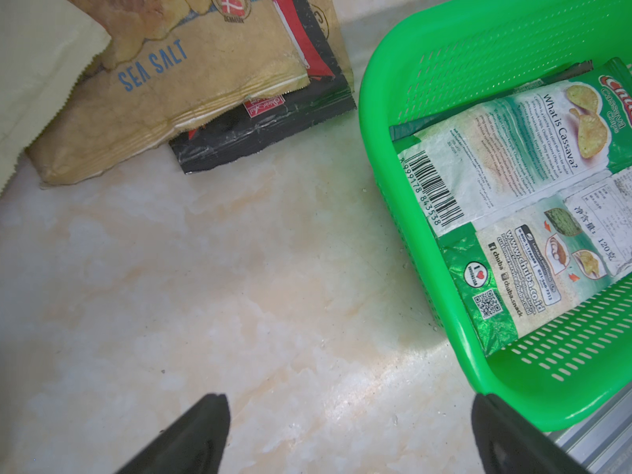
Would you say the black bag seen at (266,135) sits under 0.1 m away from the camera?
Nope.
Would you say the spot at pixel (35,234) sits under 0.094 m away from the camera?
Nope.
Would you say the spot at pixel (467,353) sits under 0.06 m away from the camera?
Nope.
